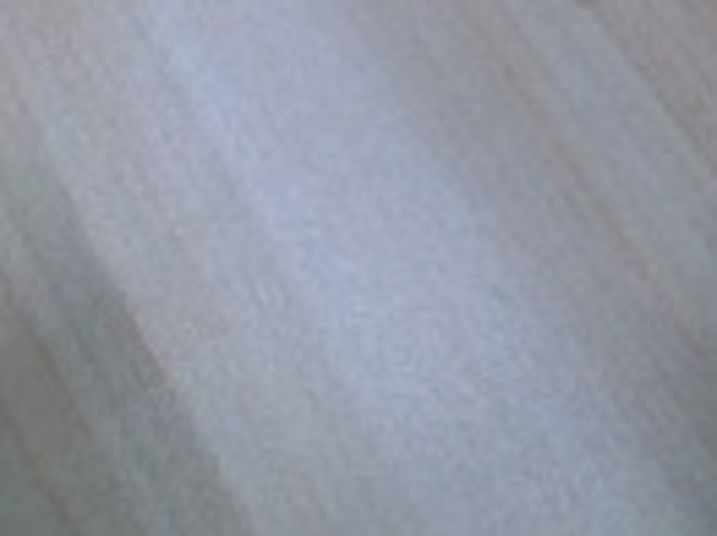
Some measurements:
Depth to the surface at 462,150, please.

4.5 inches.

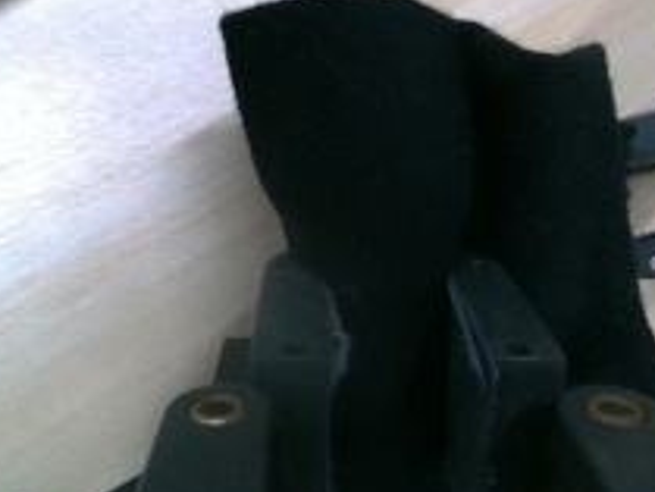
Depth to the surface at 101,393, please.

4.7 inches.

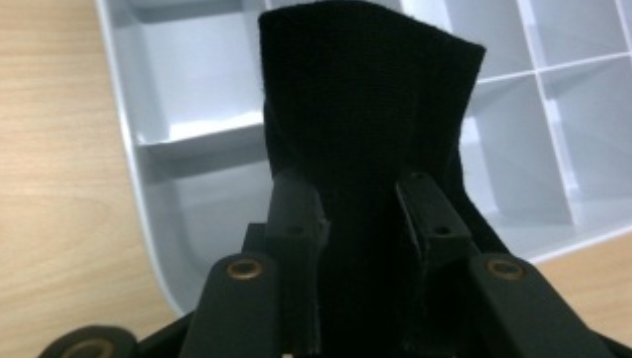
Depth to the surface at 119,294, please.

8.1 inches.

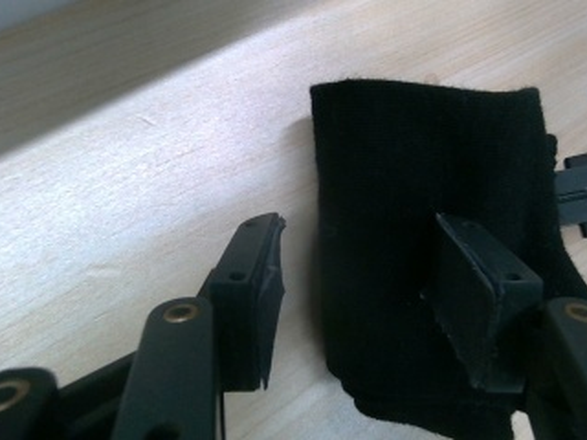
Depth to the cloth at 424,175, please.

3.6 inches.

